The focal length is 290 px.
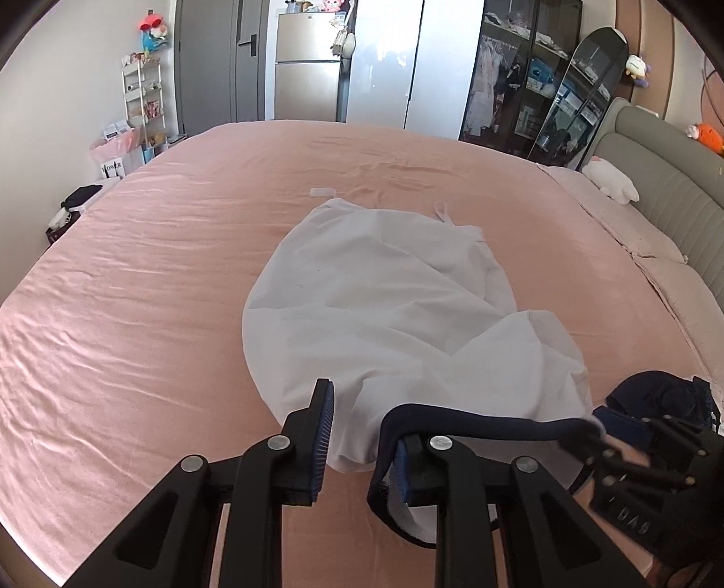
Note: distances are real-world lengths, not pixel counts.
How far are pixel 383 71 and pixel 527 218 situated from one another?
152.8 centimetres

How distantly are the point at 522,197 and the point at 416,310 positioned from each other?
2.056 feet

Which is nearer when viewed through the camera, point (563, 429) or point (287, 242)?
point (563, 429)

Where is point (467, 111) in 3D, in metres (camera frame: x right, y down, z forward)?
(0.730, -1.274, 1.596)

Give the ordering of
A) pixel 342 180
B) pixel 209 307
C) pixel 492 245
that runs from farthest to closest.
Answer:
pixel 342 180 → pixel 492 245 → pixel 209 307

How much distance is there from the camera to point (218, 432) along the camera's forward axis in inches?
7.14

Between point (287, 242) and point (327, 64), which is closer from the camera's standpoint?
point (287, 242)

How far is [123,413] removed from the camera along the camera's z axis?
0.557ft

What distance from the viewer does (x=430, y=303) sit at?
0.28 metres

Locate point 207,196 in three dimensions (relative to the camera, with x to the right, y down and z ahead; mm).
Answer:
(-290, -189, 464)

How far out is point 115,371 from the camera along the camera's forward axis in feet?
0.64

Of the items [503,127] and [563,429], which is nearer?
[563,429]

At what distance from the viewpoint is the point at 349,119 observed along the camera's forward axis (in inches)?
66.23

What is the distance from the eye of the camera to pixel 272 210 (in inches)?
17.14

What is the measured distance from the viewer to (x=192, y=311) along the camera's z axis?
0.27m

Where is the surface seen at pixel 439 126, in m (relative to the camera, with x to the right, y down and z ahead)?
(0.530, -1.149, 1.672)

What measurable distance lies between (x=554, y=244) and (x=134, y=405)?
705 millimetres

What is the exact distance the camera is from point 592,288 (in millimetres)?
398

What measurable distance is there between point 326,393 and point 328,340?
4.15 inches

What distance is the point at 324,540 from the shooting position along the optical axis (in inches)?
5.32

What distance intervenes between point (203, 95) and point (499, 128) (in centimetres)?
245.7

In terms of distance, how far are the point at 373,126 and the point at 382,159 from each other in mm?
460

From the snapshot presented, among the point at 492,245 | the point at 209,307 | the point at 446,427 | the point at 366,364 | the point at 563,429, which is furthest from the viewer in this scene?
the point at 492,245
